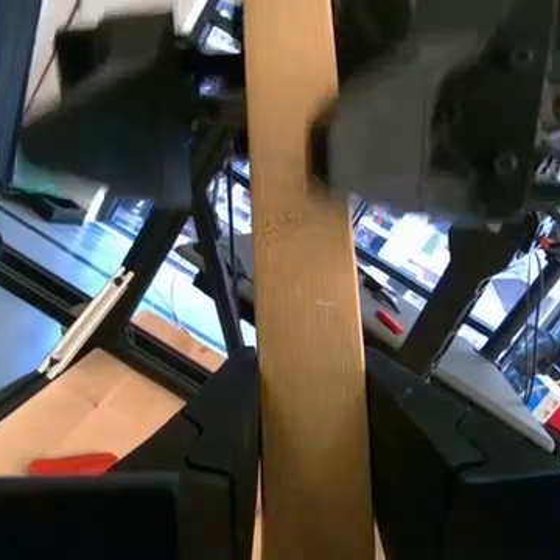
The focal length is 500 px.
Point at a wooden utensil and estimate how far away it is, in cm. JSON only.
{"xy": [291, 296], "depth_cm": 9.1}
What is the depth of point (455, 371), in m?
0.94
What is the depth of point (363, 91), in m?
0.10
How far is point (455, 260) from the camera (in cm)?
52.4
